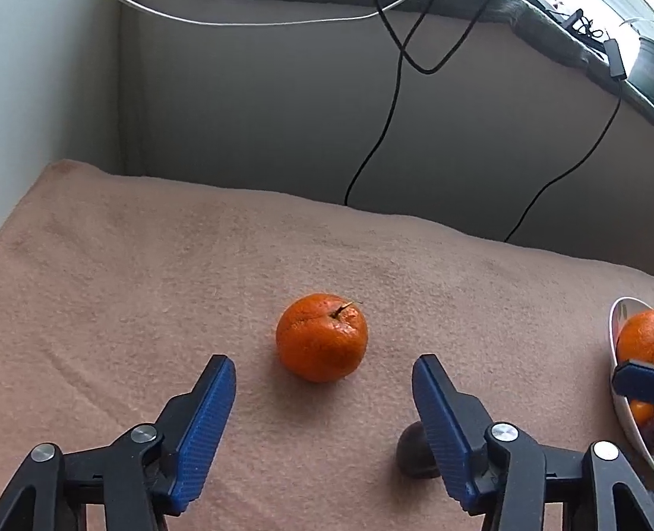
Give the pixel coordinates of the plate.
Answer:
[635,437]

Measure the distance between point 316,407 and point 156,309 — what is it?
3.54 inches

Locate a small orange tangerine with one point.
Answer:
(321, 337)

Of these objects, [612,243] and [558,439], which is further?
[612,243]

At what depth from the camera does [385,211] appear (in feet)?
1.389

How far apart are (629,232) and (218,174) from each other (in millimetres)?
683

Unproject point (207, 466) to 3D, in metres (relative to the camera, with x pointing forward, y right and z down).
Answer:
(0.079, -0.030, 0.051)

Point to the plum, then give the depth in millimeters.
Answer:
(413, 458), 133 millimeters

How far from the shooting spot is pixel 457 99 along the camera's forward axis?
0.326 metres

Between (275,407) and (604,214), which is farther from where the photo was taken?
(604,214)

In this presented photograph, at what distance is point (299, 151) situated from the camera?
36.3cm

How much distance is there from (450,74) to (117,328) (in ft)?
1.131

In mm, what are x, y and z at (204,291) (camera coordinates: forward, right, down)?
(179, -62, 13)

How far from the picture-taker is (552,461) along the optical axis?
0.063 meters

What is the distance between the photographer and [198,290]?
0.178 m

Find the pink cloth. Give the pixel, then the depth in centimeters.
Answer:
[154,288], 17.1 centimeters

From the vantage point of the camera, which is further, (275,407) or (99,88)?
(99,88)

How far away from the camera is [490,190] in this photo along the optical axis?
16.18 inches

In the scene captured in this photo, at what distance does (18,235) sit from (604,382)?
413 millimetres

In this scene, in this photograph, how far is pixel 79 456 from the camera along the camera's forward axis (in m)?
0.062

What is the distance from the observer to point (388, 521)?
0.415 ft
